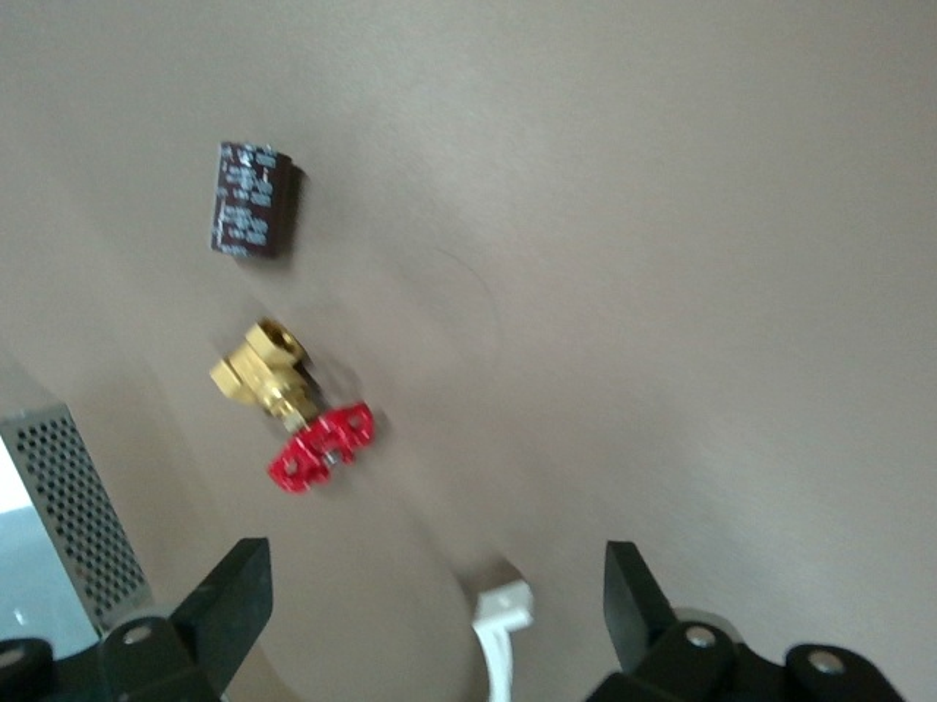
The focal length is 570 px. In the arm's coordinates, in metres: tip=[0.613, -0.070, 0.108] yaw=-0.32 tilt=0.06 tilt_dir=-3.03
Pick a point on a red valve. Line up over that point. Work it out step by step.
Red valve: pixel (330, 439)
Where the gripper would land: (464, 460)
Offset right in the image ~ -0.052 m
Offset up in the image ~ 0.022 m
Image right, in the arm's axes = (cos(yaw), sin(yaw)) = (cos(-0.32), sin(-0.32)) = (0.949, -0.315)
Image up, in the arm's axes = (-sin(yaw), cos(yaw)) = (0.315, 0.949)
Move = offset right * image right + offset up * image up = -0.052 * (0.949, -0.315) + 0.022 * (0.315, 0.949) = (-0.042, 0.037) m
Target = tip + move = (0.613, -0.070) + (-0.042, 0.037) = (0.571, -0.033) m
Length of the move = sqrt((-0.042)**2 + 0.037**2) = 0.056 m
Lined up to begin with (within 0.02 m)? 0.056 >= 0.02, so no
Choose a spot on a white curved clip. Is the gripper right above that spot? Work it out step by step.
White curved clip: pixel (505, 607)
Where the gripper would land: (464, 460)
Offset right in the image ~ 0.019 m
Offset up in the image ~ -0.064 m
Image right, in the arm's axes = (cos(yaw), sin(yaw)) = (cos(-0.32), sin(-0.32)) = (0.949, -0.315)
Image up, in the arm's axes = (-sin(yaw), cos(yaw)) = (0.315, 0.949)
Move = offset right * image right + offset up * image up = 0.019 * (0.949, -0.315) + (-0.064) * (0.315, 0.949) = (-0.002, -0.067) m
Target = tip + move = (0.613, -0.070) + (-0.002, -0.067) = (0.611, -0.137) m
Length of the move = sqrt((-0.002)**2 + (-0.067)**2) = 0.067 m
Lined up (within 0.02 m)? 0.067 >= 0.02, so no
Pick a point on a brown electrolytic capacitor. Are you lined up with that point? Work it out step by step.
Brown electrolytic capacitor: pixel (252, 190)
Where the gripper would land: (464, 460)
Offset right in the image ~ -0.085 m
Offset up in the image ~ 0.125 m
Image right, in the arm's axes = (cos(yaw), sin(yaw)) = (cos(-0.32), sin(-0.32)) = (0.949, -0.315)
Image up, in the arm's axes = (-sin(yaw), cos(yaw)) = (0.315, 0.949)
Move = offset right * image right + offset up * image up = -0.085 * (0.949, -0.315) + 0.125 * (0.315, 0.949) = (-0.041, 0.145) m
Target = tip + move = (0.613, -0.070) + (-0.041, 0.145) = (0.572, 0.075) m
Length of the move = sqrt((-0.041)**2 + 0.145**2) = 0.151 m
Lined up (within 0.02 m)? 0.151 >= 0.02, so no
